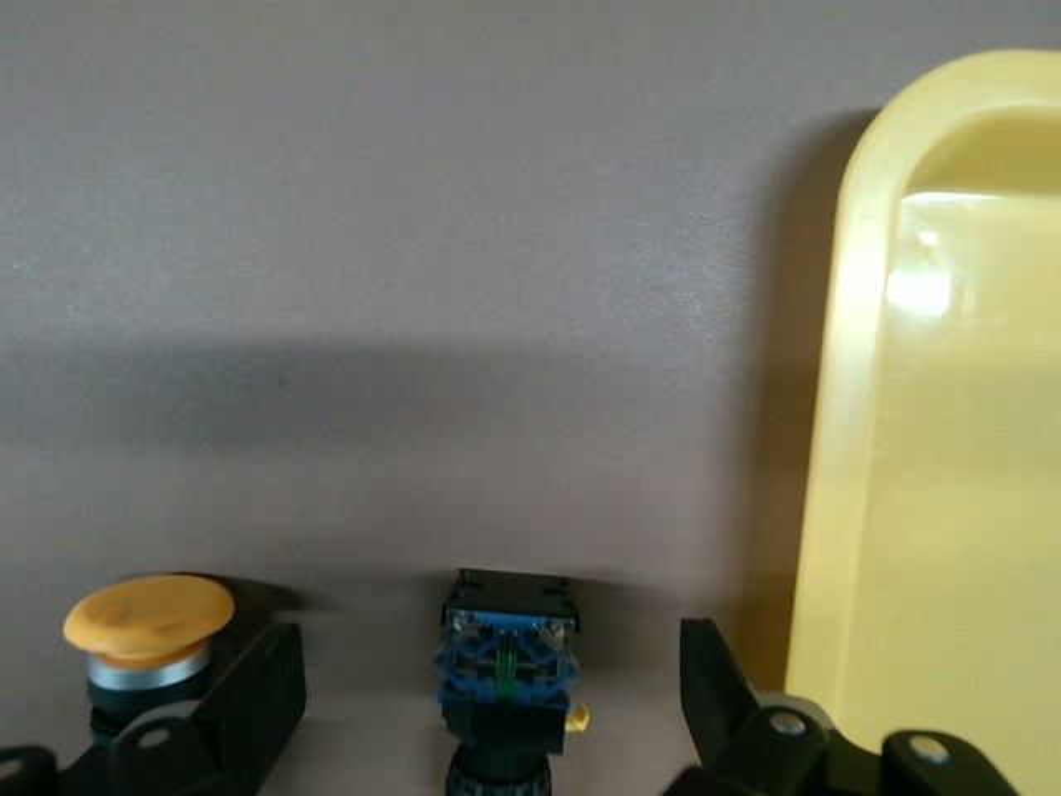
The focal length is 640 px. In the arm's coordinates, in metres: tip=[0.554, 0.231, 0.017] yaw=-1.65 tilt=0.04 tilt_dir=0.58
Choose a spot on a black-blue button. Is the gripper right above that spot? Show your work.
Black-blue button: pixel (506, 655)
Where the gripper would land: (491, 634)
Gap right in the image ≈ 0.003 m
Gap up in the image ≈ -0.005 m
Image right, in the arm's axes = (cos(yaw), sin(yaw)) = (cos(-1.65), sin(-1.65)) = (-0.079, -0.997)
Image up, in the arm's axes = (-sin(yaw), cos(yaw)) = (0.997, -0.079)
Move = gap right × image right + gap up × image up = 0.003 × (-0.079, -0.997) + (-0.005) × (0.997, -0.079) = (-0.005, -0.003) m
New position = tip + move = (0.554, 0.231) + (-0.005, -0.003) = (0.549, 0.228) m
Distance to move = √((-0.005)² + (-0.003)²) = 0.006 m
Lined up (within 0.02 m)? 0.006 < 0.02, so yes
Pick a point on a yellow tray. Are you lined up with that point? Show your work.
Yellow tray: pixel (927, 498)
Where the gripper would land: (491, 634)
Gap right in the image ≈ 0.123 m
Gap up in the image ≈ 0.028 m
Image right, in the arm's axes = (cos(yaw), sin(yaw)) = (cos(-1.65), sin(-1.65)) = (-0.079, -0.997)
Image up, in the arm's axes = (-sin(yaw), cos(yaw)) = (0.997, -0.079)
Move = gap right × image right + gap up × image up = 0.123 × (-0.079, -0.997) + 0.028 × (0.997, -0.079) = (0.018, -0.125) m
New position = tip + move = (0.554, 0.231) + (0.018, -0.125) = (0.572, 0.106) m
Distance to move = √(0.018² + (-0.125)²) = 0.126 m
Lined up (within 0.02 m)? 0.126 ≥ 0.02, so no
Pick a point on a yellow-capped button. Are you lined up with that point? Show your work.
Yellow-capped button: pixel (146, 619)
Where the gripper would land: (491, 634)
Gap right in the image ≈ -0.088 m
Gap up in the image ≈ 0.005 m
Image right, in the arm's axes = (cos(yaw), sin(yaw)) = (cos(-1.65), sin(-1.65)) = (-0.079, -0.997)
Image up, in the arm's axes = (-sin(yaw), cos(yaw)) = (0.997, -0.079)
Move = gap right × image right + gap up × image up = -0.088 × (-0.079, -0.997) + 0.005 × (0.997, -0.079) = (0.012, 0.087) m
New position = tip + move = (0.554, 0.231) + (0.012, 0.087) = (0.566, 0.318) m
Distance to move = √(0.012² + 0.087²) = 0.088 m
Lined up (within 0.02 m)? 0.088 ≥ 0.02, so no
